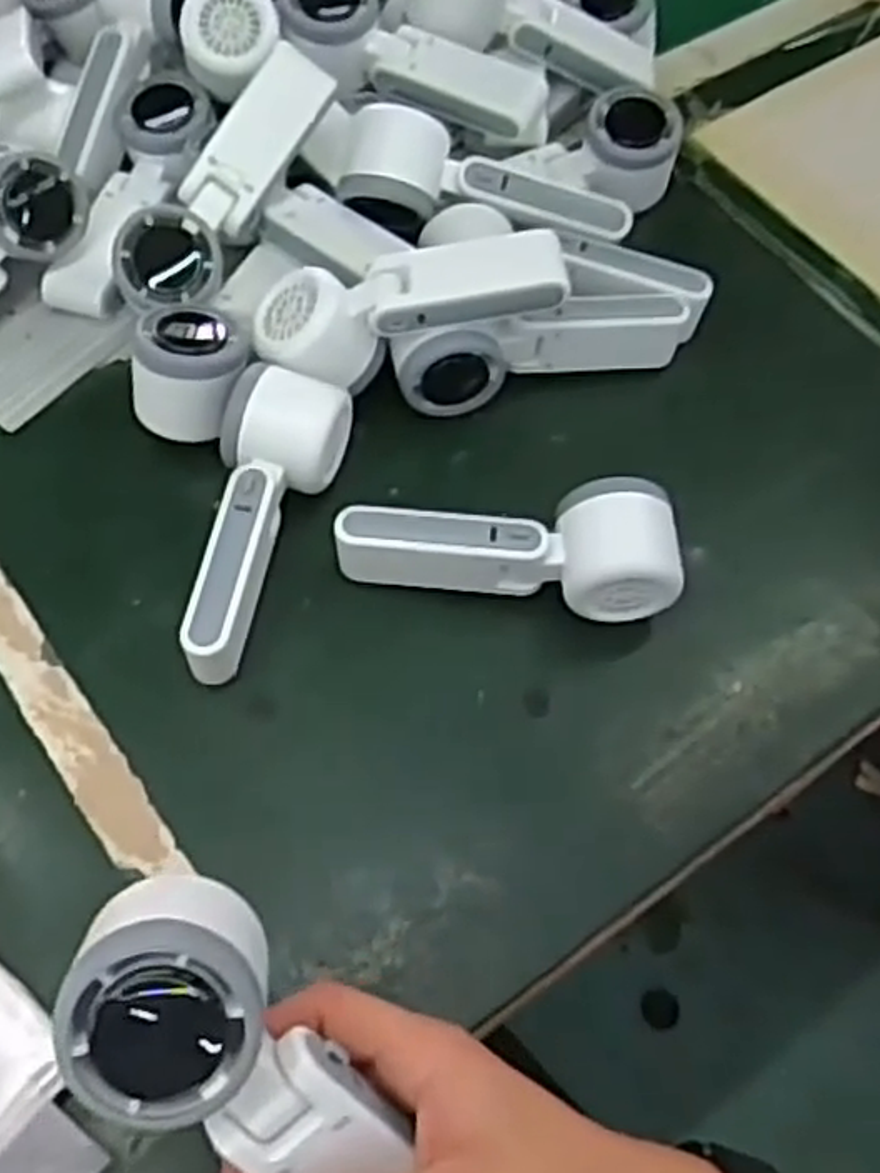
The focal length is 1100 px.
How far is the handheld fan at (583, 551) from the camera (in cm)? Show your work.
Edge pixels: (343, 576), (679, 538)
True size ≈ 16.8 cm
Size in the image = √((679 - 343)² + (576 - 538)²) = 338 px
Depth = focal length × true size / size in the image = 1100 × 16.8 / 338 = 54.7 cm
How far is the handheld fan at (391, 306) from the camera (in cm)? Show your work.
Edge pixels: (252, 340), (570, 288)
True size ≈ 16.9 cm
Size in the image = √((570 - 252)² + (340 - 288)²) = 322 px
Depth = focal length × true size / size in the image = 1100 × 16.9 / 322 = 57.7 cm
